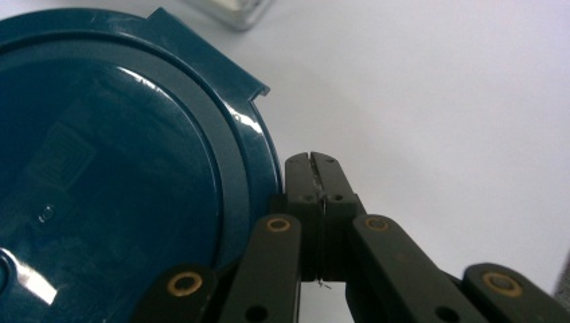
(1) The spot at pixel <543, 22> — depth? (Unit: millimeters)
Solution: 189 millimetres
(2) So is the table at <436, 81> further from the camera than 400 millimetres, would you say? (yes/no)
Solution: no
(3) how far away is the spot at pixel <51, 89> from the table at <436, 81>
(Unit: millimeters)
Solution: 196 millimetres
